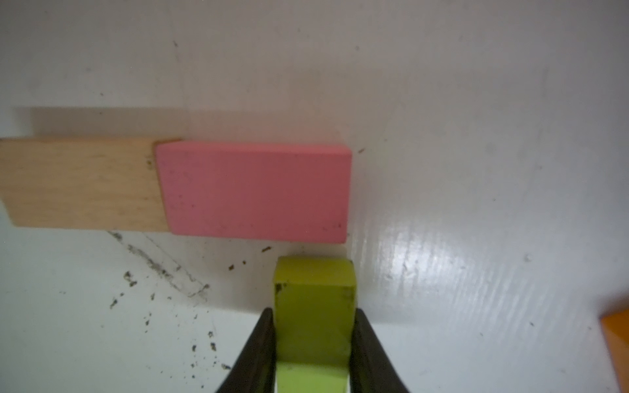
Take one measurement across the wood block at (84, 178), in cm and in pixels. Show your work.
Actual size: about 3.1 cm
Endpoints: (84, 138), (84, 229)
Size in the image = 229 - 138 = 91 px
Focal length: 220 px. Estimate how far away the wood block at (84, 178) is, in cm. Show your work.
Distance = focal length * actual size / size in the image = 220 * 3.1 / 91 = 7.5 cm
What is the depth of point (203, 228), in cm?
7.3
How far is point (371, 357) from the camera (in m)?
0.066
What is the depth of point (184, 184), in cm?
6.9
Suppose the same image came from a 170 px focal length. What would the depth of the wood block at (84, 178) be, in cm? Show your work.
Distance = focal length * actual size / size in the image = 170 * 3.1 / 91 = 5.8 cm
